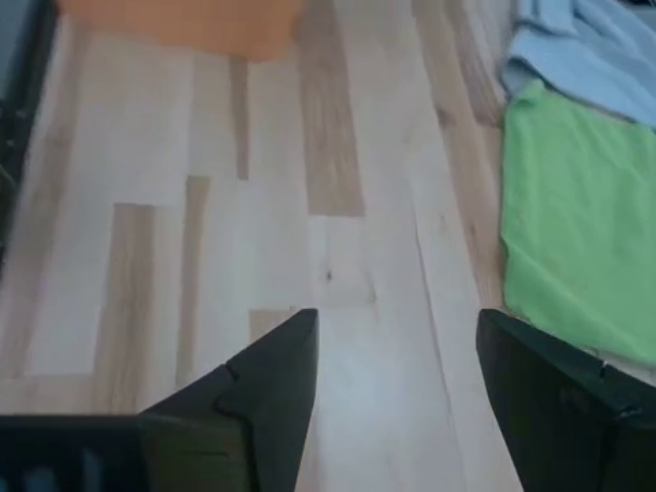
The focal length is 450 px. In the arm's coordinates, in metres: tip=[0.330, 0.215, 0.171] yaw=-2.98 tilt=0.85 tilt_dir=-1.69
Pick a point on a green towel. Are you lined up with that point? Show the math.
Green towel: pixel (636, 224)
Spot straight below the gripper: (280, 406)
Offset right in the picture ≈ 0.342 m
Offset up in the picture ≈ 0.186 m
Picture right, in the arm's axes = (cos(yaw), sin(yaw)) = (cos(-2.98), sin(-2.98)) = (-0.987, -0.161)
Picture up, in the arm's axes = (-sin(yaw), cos(yaw)) = (0.161, -0.987)
Move = offset right × picture right + offset up × picture up = 0.342 × (-0.987, -0.161) + 0.186 × (0.161, -0.987) = (-0.308, -0.239) m
New position = tip + move = (0.330, 0.215) + (-0.308, -0.239) = (0.022, -0.024) m
Length of the move = √((-0.308)² + (-0.239)²) = 0.390 m
Lined up (within 0.02 m)? 0.390 ≥ 0.02, so no
